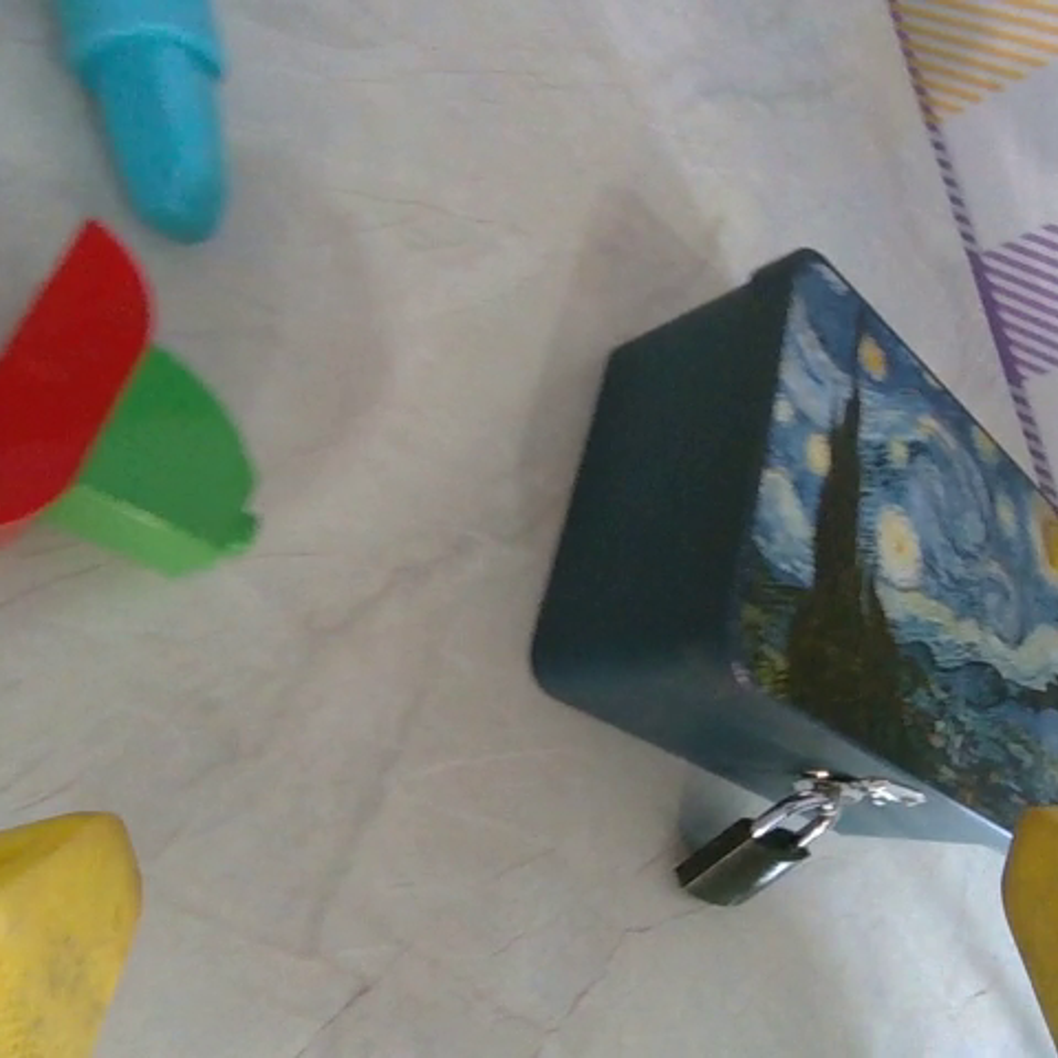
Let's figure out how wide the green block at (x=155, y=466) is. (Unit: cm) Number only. 3.2
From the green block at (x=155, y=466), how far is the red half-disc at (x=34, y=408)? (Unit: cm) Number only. 2.1
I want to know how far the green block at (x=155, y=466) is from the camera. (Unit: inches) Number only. 6.2
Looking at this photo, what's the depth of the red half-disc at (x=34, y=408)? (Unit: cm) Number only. 14.6
